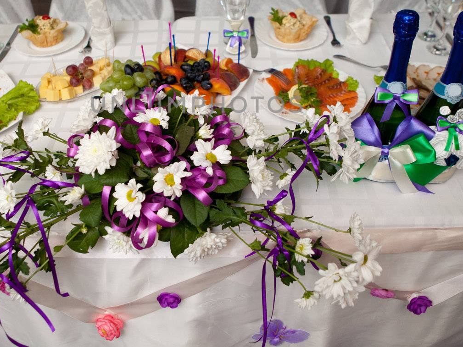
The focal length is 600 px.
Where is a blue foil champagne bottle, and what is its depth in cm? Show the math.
Position in the image: (395, 79)
Endpoints: (382, 141), (410, 9)
Span in the image = √((410 - 382)² + (141 - 9)²) = 135 px
Physical span ≈ 22.7 cm
Depth = focal length × physical span / span in the image = 600 × 22.7 / 135 = 100.9 cm
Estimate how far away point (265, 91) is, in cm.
126.3
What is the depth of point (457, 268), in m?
1.09
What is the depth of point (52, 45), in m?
1.47
